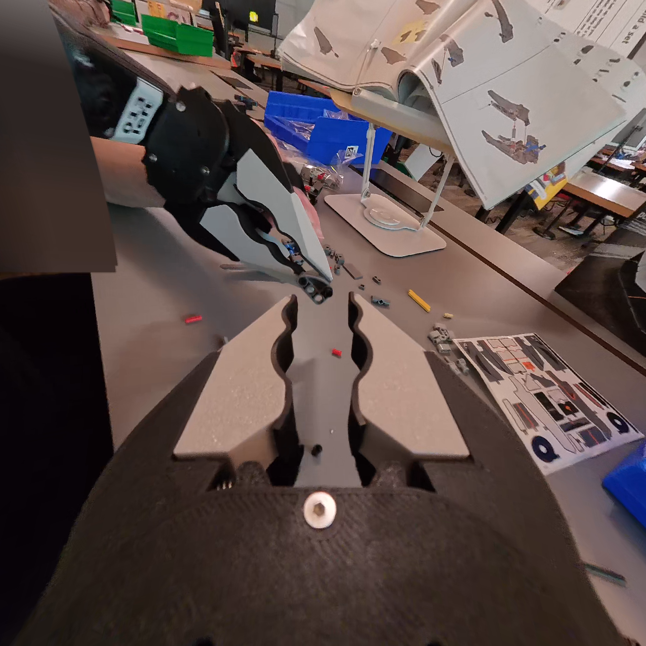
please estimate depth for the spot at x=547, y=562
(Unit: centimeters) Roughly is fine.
5 cm or so.
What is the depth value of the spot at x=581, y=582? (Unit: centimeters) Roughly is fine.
The spot at x=581, y=582 sits about 4 cm away.
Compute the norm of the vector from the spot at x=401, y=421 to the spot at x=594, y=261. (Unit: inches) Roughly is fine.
Roughly 22 in in a straight line.
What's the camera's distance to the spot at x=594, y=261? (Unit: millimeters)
432 mm.
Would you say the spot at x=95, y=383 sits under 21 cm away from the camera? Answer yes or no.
no
